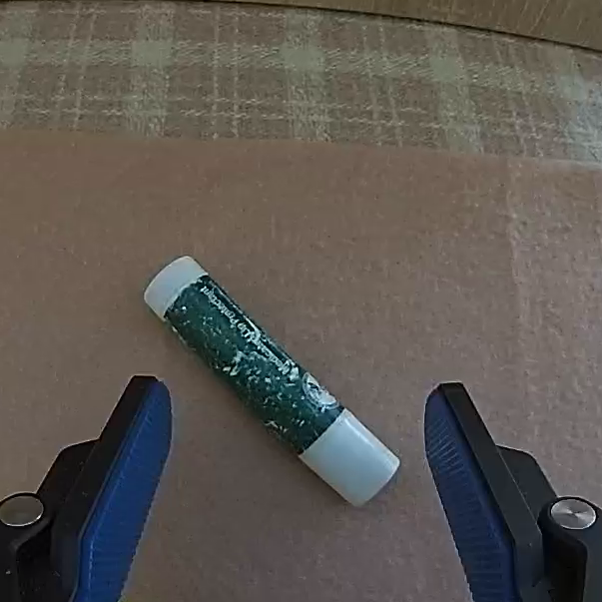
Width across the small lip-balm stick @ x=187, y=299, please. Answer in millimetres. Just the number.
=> 15
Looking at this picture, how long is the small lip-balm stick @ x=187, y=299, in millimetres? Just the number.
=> 70
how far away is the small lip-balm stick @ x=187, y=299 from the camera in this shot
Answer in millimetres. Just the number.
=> 137
